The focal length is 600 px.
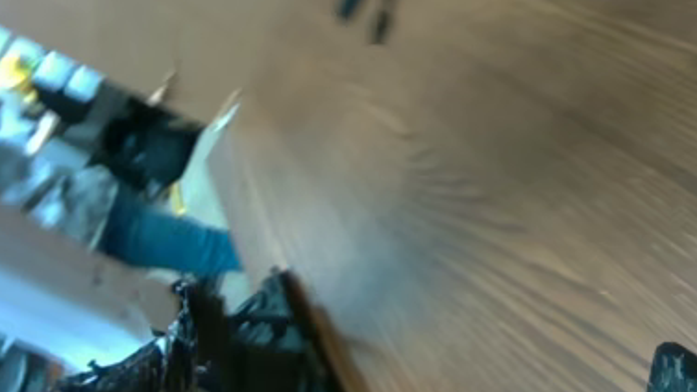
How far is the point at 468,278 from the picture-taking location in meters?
0.448

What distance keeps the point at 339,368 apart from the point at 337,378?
0.036 ft

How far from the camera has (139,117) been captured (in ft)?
12.383

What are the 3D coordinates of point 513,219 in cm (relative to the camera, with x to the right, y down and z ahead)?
(12.2, 1.7, 43.2)

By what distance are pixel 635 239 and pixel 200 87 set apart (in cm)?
75.9

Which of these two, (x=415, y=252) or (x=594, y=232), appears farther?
(x=415, y=252)

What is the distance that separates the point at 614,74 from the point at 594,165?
0.225 feet

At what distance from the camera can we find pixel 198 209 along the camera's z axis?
3.488m

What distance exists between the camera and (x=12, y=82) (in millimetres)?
3606

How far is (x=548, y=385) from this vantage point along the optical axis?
36.4 cm

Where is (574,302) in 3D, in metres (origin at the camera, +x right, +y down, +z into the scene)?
(0.142, 0.067, 0.367)

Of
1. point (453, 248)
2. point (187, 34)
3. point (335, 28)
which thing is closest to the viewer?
point (453, 248)

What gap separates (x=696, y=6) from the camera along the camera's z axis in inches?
14.20

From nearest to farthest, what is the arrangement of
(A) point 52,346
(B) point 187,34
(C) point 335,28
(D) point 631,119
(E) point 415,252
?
(D) point 631,119, (A) point 52,346, (E) point 415,252, (C) point 335,28, (B) point 187,34

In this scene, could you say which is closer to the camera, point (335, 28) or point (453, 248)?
point (453, 248)

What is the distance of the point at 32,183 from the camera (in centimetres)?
152.2

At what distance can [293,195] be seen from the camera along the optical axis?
2.370ft

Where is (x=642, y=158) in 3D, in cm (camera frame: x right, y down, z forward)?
(18.7, -2.3, 35.9)

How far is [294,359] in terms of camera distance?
1.734 feet

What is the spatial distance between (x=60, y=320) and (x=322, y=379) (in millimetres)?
209

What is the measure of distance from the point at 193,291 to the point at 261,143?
0.408 m

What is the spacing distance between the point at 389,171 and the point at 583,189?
22.5cm
